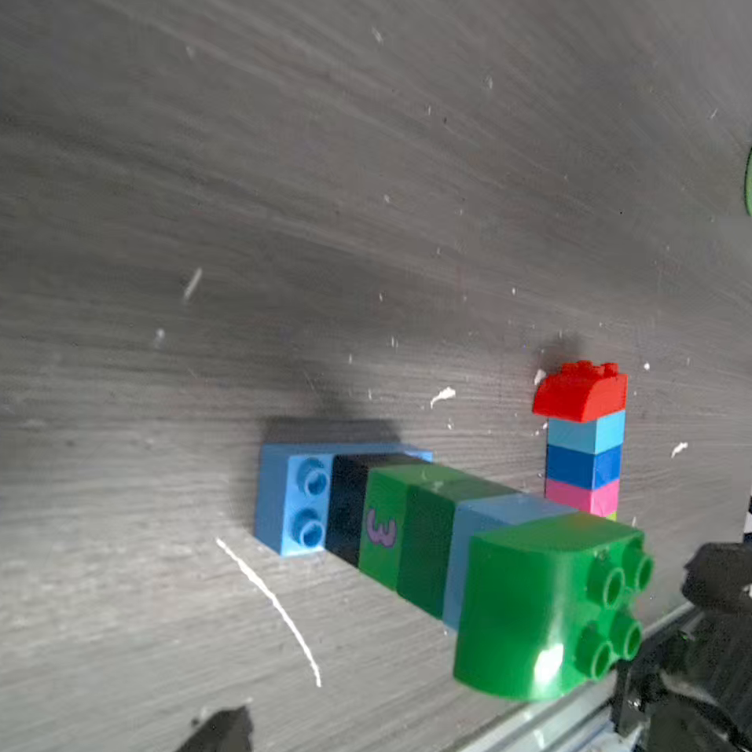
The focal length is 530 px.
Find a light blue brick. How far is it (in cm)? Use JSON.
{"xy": [599, 435], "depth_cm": 28.2}
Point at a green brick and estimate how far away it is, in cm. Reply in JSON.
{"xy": [558, 573], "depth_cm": 11.0}
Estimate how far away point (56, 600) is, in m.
0.142
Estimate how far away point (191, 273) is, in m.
0.153
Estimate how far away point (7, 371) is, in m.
0.127
